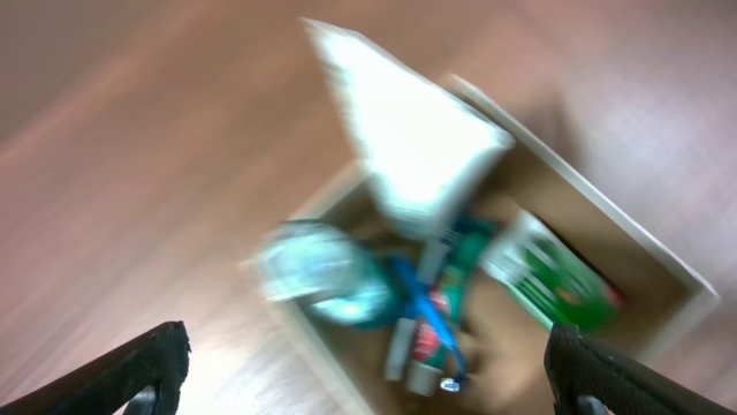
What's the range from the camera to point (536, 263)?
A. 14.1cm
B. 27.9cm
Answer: B.
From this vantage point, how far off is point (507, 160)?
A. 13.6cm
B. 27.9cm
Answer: B.
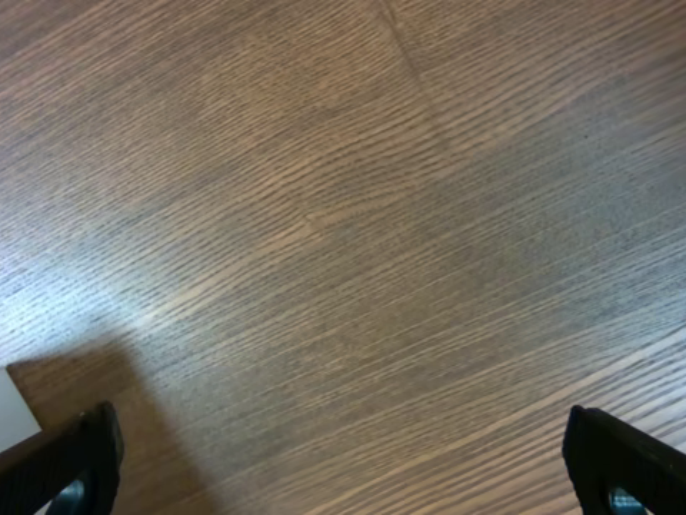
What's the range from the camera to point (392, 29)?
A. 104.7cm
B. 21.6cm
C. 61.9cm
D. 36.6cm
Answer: B.
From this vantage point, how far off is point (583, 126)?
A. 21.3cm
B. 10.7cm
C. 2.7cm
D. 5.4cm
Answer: A.
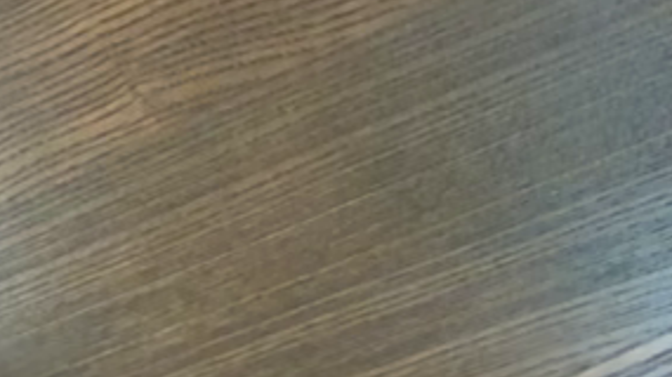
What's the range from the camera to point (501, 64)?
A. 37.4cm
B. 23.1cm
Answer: B.
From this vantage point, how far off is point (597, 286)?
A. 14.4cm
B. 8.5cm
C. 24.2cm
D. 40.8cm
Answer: C.
